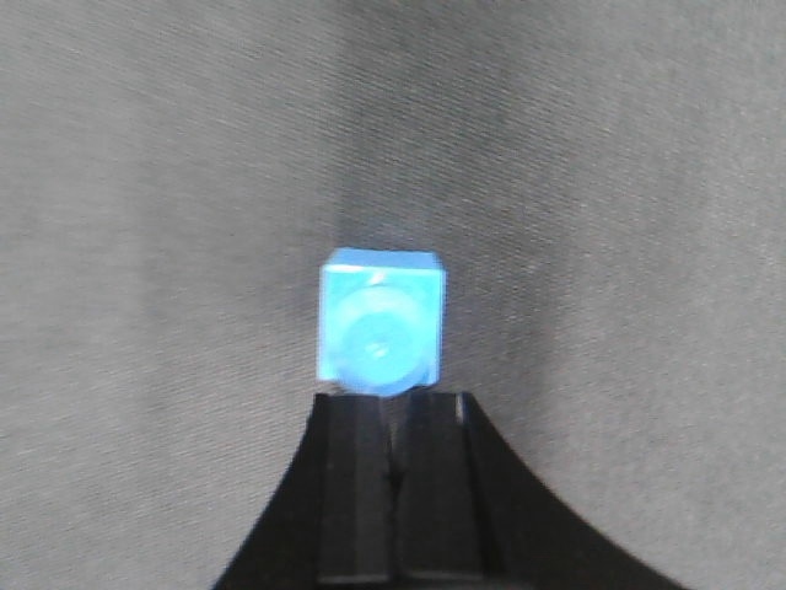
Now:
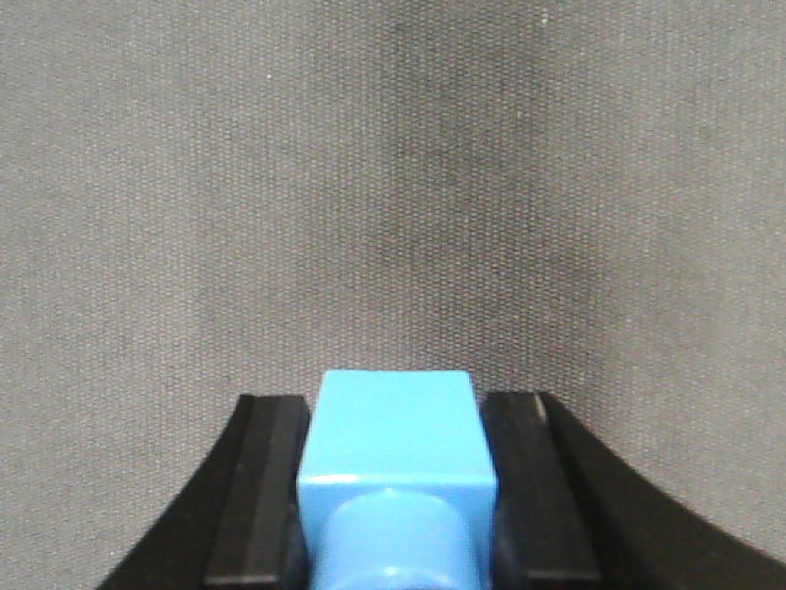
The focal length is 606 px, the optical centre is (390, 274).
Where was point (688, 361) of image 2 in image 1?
[641, 248]
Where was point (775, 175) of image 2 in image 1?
[745, 48]
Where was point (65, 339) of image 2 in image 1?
out of view
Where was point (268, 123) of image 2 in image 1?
out of view
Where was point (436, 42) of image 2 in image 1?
out of view
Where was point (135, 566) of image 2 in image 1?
on the gripper
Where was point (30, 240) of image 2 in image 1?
out of view
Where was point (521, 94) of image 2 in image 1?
out of view
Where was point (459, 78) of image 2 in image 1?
out of view
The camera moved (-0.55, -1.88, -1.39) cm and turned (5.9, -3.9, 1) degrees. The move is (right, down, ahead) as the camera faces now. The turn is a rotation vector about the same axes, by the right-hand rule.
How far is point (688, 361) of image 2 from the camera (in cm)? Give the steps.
In image 1: (641, 248)
Lens distortion: small
With the camera's turn undone = (641, 248) rotated by (-5.9, 3.9, -1) degrees = (691, 306)
Parallax in y = 306 - 361 = -55 px
Pixels from centre = 306 - 274 = 32 px
Depth = (focal length * move down - pixels from centre * move ahead) / parallax = (606 * (-1.88) - 32 * (-1.39)) / (-55) = (-1139.28 - (-44.48)) / (-55) = -1094.8 / (-55) = 19.9 cm
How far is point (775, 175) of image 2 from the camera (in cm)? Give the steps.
In image 1: (745, 48)
Lens distortion: small
With the camera's turn undone = (745, 48) rotated by (-5.9, 3.9, -1) degrees = (786, 102)
Parallax in y = 102 - 175 = -73 px
Pixels from centre = 102 - 274 = -172 px
Depth = (focal length * move down - pixels from centre * move ahead) / parallax = (606 * (-1.88) - (-172) * (-1.39)) / (-73) = (-1139.28 - 239.08) / (-73) = -1378.36 / (-73) = 18.9 cm
